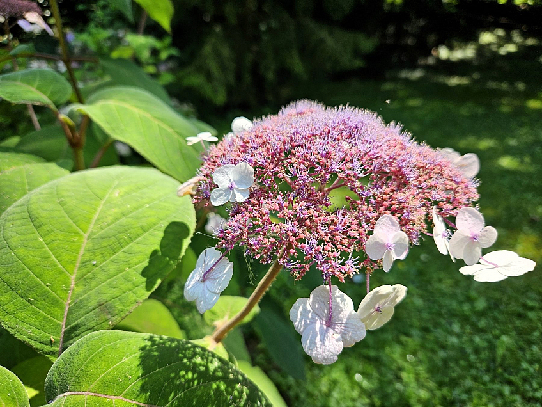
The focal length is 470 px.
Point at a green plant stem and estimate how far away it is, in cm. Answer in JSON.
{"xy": [250, 303], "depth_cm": 23.7}
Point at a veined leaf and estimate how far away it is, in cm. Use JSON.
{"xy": [146, 127], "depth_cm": 31.6}
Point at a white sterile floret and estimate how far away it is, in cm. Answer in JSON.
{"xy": [325, 327], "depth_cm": 18.3}
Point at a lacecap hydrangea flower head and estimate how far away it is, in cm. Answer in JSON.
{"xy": [352, 231], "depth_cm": 19.1}
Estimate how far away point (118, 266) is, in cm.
22.9
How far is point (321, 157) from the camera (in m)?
0.204
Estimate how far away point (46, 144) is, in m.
0.365
